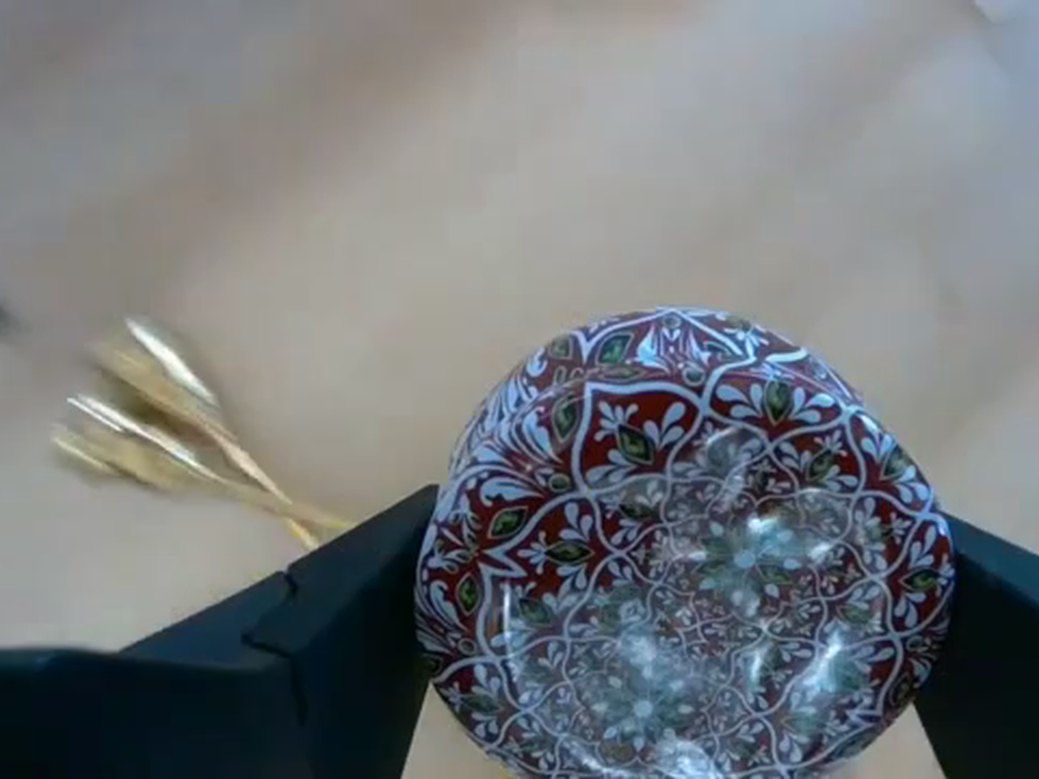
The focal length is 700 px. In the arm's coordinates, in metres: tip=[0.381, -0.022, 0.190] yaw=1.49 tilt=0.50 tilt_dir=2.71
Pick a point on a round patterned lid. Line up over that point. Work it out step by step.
Round patterned lid: at (685, 531)
Going straight down, the gripper lands at: (657, 518)
Error right in the picture ≈ -0.005 m, ignoring height (the point only appears right of the landing spot because of the viewpoint)
Error up in the picture ≈ 0.001 m
Picture right, in the arm's axes = (cos(yaw), sin(yaw)) = (cos(1.49), sin(1.49)) = (0.081, 0.997)
Picture up, in the arm's axes = (-sin(yaw), cos(yaw)) = (-0.997, 0.081)
Move = error right × picture right + error up × picture up = -0.005 × (0.081, 0.997) + 0.001 × (-0.997, 0.081) = (-0.001, -0.005) m
New position = tip + move = (0.381, -0.022) + (-0.001, -0.005) = (0.380, -0.027) m
Length of the move = √((-0.001)² + (-0.005)²) = 0.005 m
Lined up to begin with (within 0.02 m)? 0.005 < 0.02, so yes
